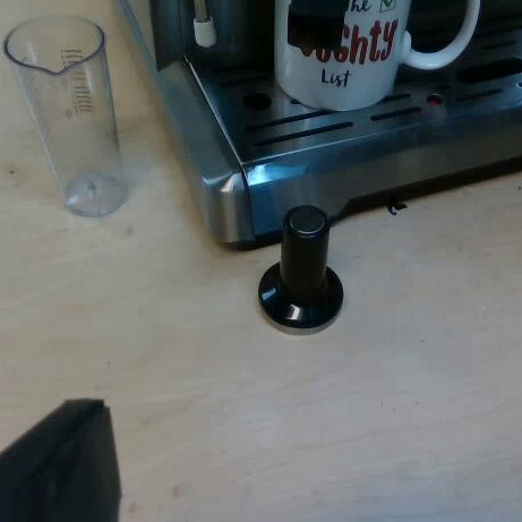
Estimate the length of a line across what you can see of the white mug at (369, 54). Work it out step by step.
Real span ≈ 11.8 cm
Endpoints: (275, 54), (460, 54)
Apparent span = 460 - 275 = 185 px
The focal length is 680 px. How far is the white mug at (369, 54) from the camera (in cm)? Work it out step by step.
Distance from the camera = focal length * real span / apparent span = 680 * 11.8 / 185 = 43.4 cm
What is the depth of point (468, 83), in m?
0.462
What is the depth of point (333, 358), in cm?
38.3
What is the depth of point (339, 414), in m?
0.361
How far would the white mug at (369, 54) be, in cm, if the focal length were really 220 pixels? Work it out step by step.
Distance from the camera = focal length * real span / apparent span = 220 * 11.8 / 185 = 14.0 cm
